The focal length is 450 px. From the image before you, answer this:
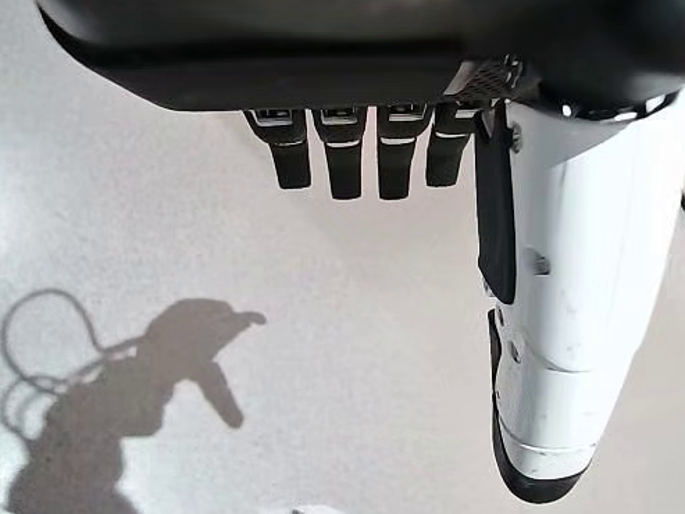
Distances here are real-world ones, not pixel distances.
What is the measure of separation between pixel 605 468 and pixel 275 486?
0.633m

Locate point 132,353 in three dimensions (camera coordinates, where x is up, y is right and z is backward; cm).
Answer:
(-11.0, -24.1, -54.6)

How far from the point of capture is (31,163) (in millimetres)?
577

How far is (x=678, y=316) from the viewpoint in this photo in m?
1.184

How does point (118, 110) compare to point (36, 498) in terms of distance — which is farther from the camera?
point (118, 110)

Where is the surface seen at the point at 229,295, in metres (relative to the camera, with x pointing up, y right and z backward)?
(-0.050, -0.153, -0.631)

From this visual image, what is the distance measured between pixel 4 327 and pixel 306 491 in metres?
0.383

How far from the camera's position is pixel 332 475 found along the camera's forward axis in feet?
1.971

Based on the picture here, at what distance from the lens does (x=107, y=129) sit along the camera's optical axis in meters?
0.641

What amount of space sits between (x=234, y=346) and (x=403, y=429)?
276 millimetres

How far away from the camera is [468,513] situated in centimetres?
66.9

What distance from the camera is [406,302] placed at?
77.2cm

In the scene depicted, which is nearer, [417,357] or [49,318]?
[49,318]

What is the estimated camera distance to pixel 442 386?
0.736 meters

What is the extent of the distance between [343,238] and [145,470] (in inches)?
16.47

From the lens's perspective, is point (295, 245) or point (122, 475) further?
point (295, 245)

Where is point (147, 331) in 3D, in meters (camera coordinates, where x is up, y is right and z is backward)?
(-0.087, -0.232, -0.564)

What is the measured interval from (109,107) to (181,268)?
26.4 cm

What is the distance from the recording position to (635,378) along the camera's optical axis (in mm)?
980

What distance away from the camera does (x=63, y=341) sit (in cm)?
51.9

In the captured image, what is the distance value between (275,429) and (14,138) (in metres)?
0.491
